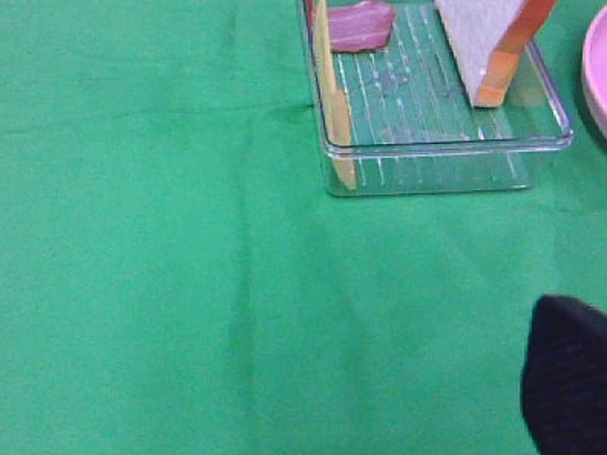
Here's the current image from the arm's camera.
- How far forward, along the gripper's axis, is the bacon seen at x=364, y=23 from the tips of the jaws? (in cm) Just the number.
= 41.9
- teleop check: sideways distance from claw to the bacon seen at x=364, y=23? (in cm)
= right: 10.4
